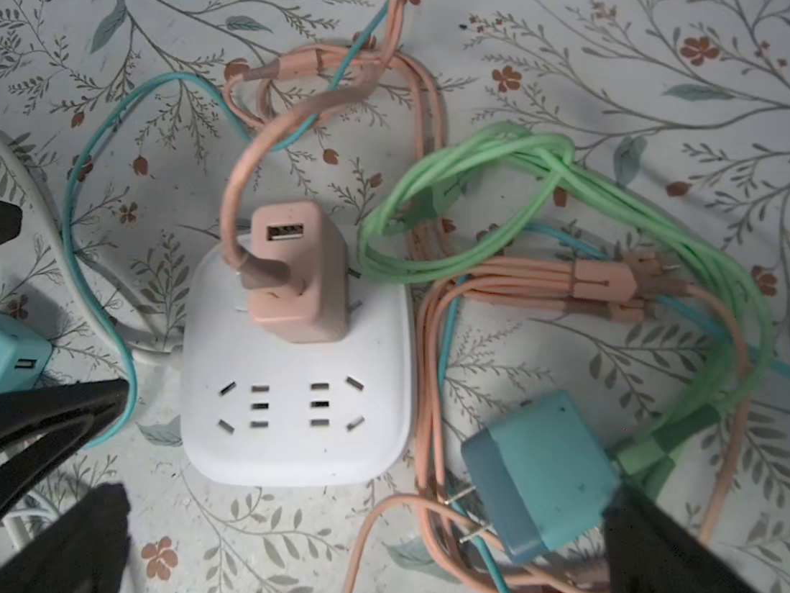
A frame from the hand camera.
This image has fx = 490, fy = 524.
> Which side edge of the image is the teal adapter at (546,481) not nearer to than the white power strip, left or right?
left
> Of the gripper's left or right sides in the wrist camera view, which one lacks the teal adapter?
left
